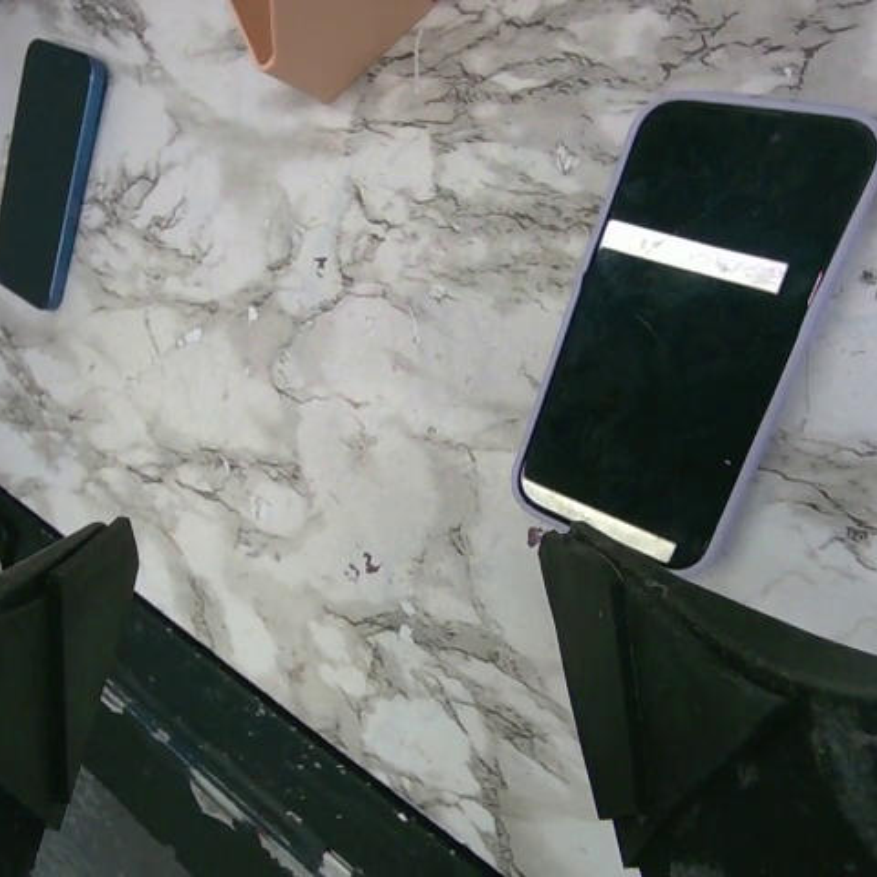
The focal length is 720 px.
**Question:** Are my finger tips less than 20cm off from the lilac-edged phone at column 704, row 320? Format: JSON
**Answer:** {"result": true}

